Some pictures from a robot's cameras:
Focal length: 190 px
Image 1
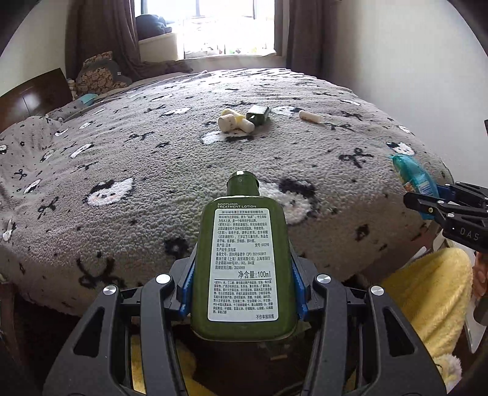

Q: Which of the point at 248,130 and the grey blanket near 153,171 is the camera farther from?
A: point at 248,130
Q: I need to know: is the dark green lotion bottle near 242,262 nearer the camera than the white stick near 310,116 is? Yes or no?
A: yes
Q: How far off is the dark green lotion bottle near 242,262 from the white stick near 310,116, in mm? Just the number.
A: 416
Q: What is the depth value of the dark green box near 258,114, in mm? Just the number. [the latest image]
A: 376
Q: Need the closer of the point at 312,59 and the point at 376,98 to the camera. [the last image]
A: point at 376,98
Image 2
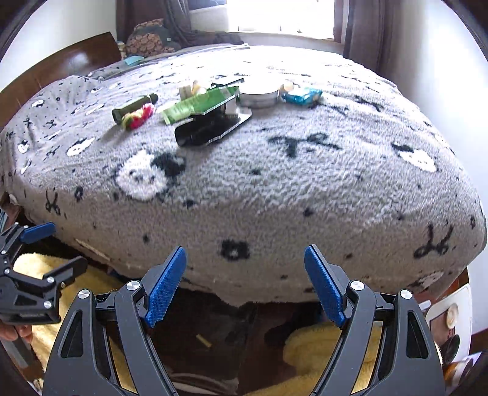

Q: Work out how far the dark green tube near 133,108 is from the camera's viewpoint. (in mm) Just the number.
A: 285
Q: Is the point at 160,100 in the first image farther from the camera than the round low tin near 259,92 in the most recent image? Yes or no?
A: yes
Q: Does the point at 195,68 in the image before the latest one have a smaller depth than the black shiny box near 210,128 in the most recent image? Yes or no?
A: no
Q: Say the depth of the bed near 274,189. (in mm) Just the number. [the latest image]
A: 168
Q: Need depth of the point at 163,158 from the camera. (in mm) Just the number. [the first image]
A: 296
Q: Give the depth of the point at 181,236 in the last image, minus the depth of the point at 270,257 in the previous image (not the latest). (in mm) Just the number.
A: 92
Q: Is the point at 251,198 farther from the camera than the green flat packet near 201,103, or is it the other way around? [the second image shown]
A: green flat packet near 201,103
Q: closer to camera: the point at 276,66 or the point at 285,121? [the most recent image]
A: point at 285,121
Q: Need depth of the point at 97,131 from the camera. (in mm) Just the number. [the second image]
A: 299
